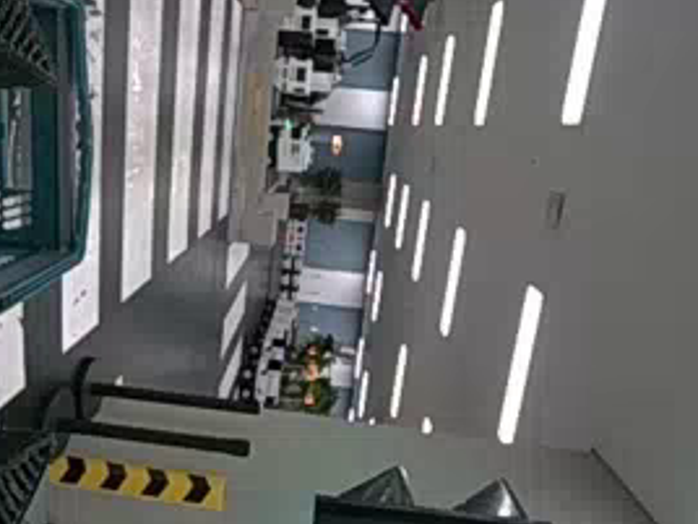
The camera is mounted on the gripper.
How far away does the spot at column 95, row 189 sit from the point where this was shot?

255.0 centimetres

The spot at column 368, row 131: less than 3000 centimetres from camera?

Yes

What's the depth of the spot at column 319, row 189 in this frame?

1357.6 centimetres

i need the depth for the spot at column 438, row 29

912.5 centimetres

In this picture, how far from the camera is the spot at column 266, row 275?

1192.4 centimetres

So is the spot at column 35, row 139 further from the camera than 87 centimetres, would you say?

No

